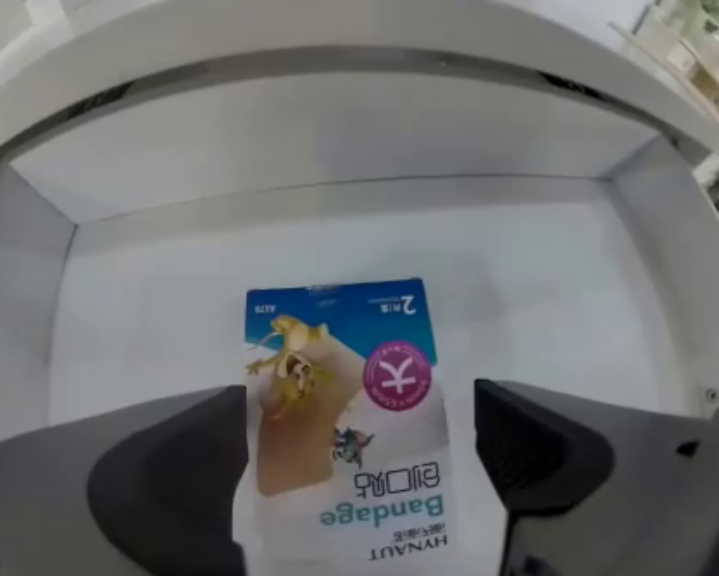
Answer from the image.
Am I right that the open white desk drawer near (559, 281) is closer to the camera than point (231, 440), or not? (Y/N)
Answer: N
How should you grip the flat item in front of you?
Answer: Gently by its edges, without bending it
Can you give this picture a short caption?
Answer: Gripper above a bandage pack
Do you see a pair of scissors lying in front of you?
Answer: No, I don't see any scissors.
